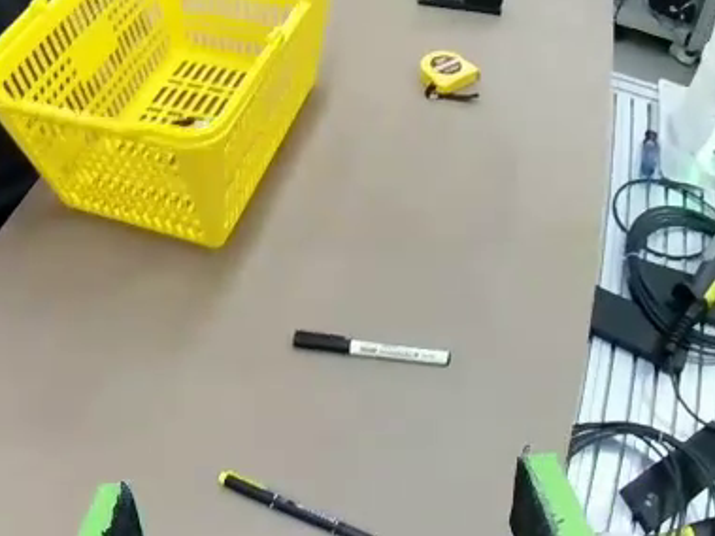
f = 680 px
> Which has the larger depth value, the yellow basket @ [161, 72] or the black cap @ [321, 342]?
Of the yellow basket @ [161, 72] and the black cap @ [321, 342], the one sitting further away is the yellow basket.
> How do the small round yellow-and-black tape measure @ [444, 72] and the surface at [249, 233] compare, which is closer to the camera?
Weighing the small round yellow-and-black tape measure @ [444, 72] against the surface at [249, 233] for camera distance, the nearer is the surface at [249, 233].
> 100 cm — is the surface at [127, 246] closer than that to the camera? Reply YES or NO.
YES
